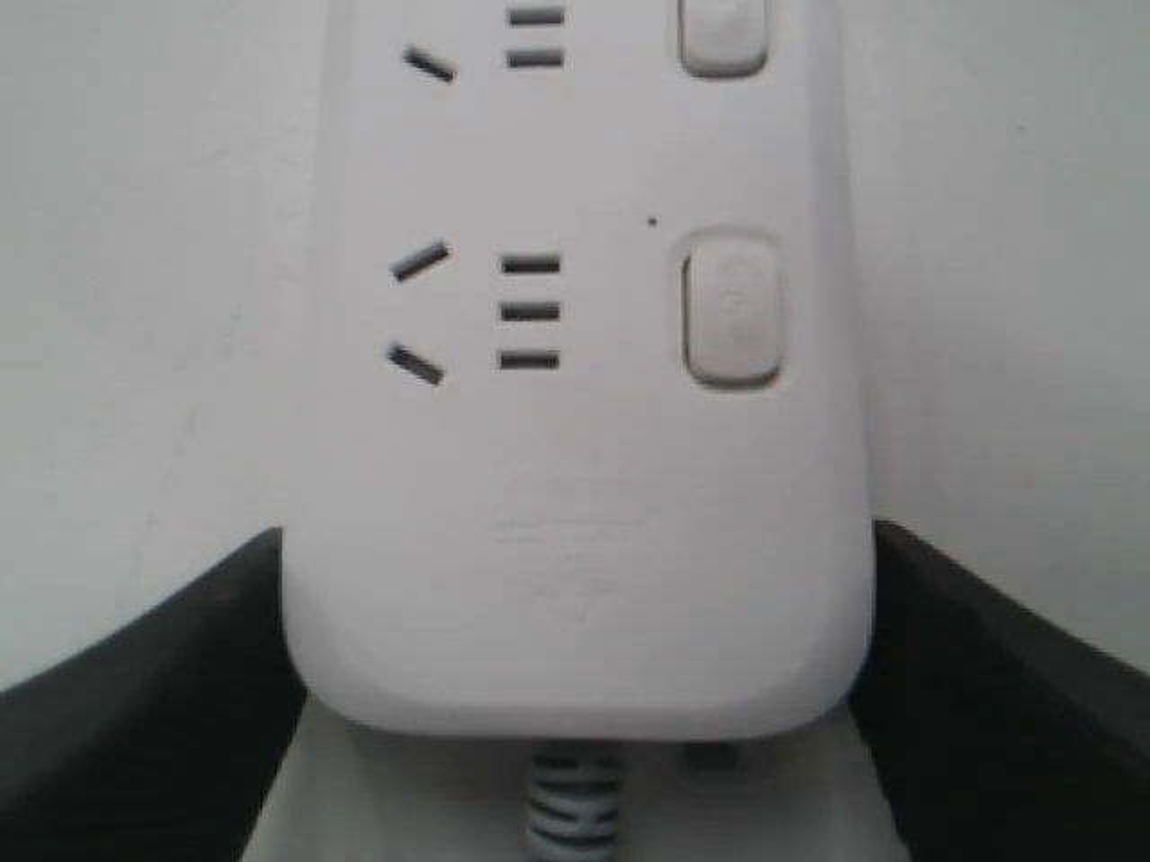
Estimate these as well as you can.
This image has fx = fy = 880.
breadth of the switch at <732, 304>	0.5 in
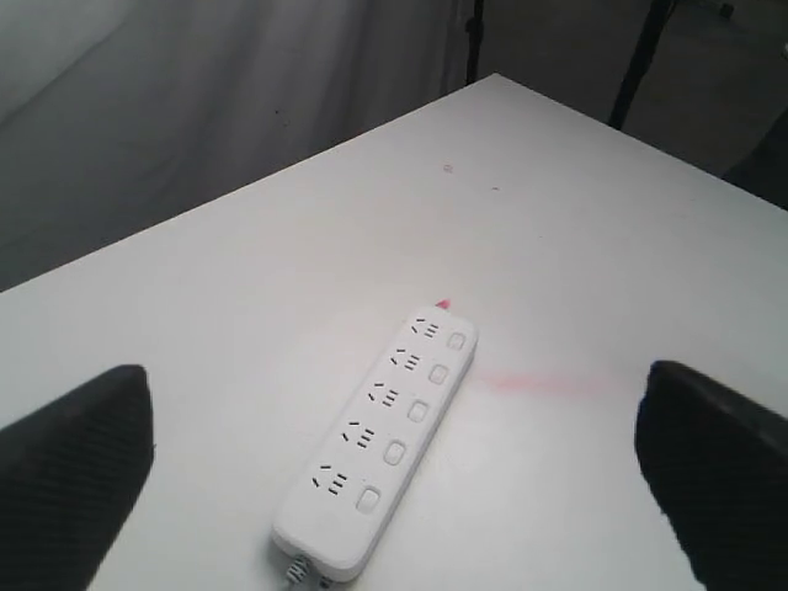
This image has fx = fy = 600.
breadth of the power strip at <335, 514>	2.8 in
